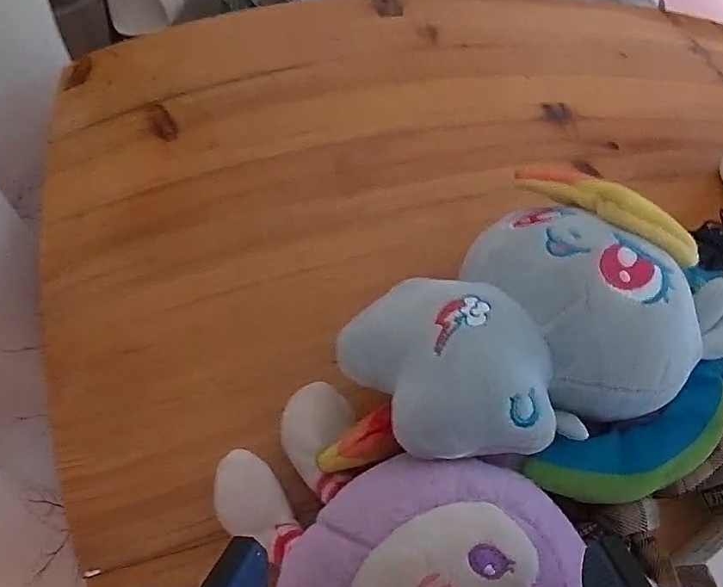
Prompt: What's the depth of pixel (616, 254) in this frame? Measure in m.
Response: 0.148

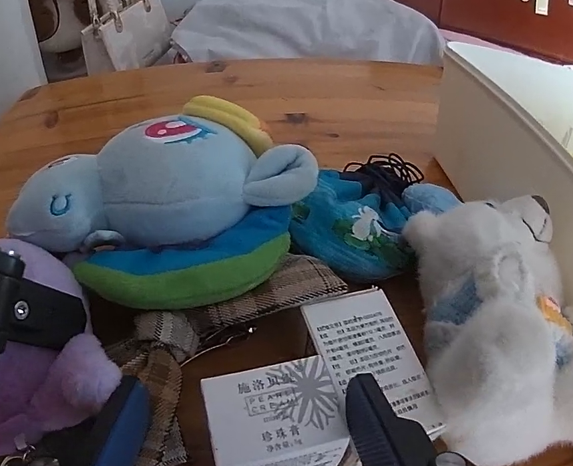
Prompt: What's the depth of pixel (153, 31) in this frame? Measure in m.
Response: 0.671

